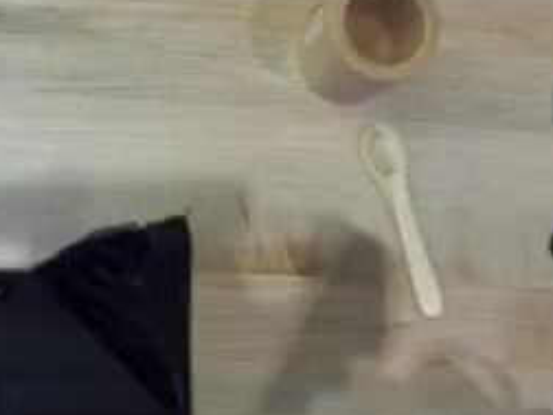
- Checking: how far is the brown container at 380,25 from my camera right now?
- 43.7 centimeters
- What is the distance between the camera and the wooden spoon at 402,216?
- 45.9 centimeters
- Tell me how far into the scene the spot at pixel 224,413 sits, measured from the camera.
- 42.7 centimeters
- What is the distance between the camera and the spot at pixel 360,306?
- 45.1 centimeters
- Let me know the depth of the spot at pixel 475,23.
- 48.2 centimeters
